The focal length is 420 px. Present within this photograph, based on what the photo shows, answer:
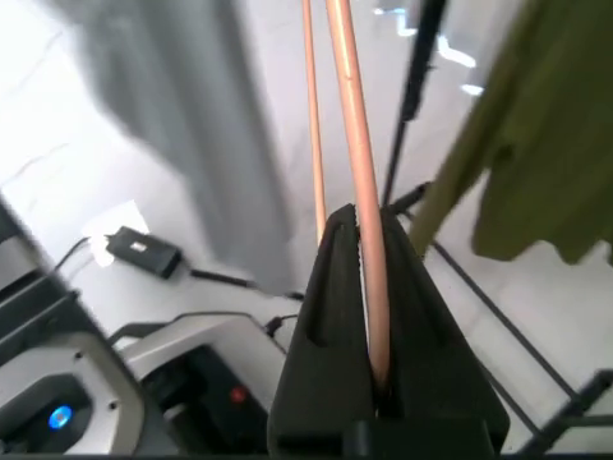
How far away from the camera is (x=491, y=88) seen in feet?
1.521

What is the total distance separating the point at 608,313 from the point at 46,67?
210.0 cm

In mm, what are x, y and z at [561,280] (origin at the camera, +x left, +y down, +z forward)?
(-758, 150, 1182)

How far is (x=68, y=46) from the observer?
1.638m

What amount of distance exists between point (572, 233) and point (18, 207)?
1494 millimetres

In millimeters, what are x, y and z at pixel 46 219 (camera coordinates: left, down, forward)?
(805, -34, 1296)

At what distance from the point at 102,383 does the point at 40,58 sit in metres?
1.689

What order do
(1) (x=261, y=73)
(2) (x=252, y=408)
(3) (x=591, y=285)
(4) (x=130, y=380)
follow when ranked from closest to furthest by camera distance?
1. (4) (x=130, y=380)
2. (2) (x=252, y=408)
3. (3) (x=591, y=285)
4. (1) (x=261, y=73)

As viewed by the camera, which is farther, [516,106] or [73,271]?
[73,271]

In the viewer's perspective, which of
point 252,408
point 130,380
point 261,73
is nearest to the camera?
point 130,380

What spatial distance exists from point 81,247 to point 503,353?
1.263 m

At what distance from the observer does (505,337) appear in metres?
1.121

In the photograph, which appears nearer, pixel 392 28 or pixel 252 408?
pixel 252 408

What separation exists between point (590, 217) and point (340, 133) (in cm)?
94.7

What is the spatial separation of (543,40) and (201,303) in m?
1.029

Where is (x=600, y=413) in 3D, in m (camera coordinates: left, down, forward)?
(-0.772, 0.481, 1.031)

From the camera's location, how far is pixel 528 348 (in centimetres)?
110.5

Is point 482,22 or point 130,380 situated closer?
point 130,380

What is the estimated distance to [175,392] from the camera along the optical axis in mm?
870

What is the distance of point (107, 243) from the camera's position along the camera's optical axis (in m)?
1.232

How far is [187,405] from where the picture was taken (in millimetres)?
861

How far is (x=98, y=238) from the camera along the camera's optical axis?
1.270 m

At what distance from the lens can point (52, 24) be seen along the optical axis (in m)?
1.682
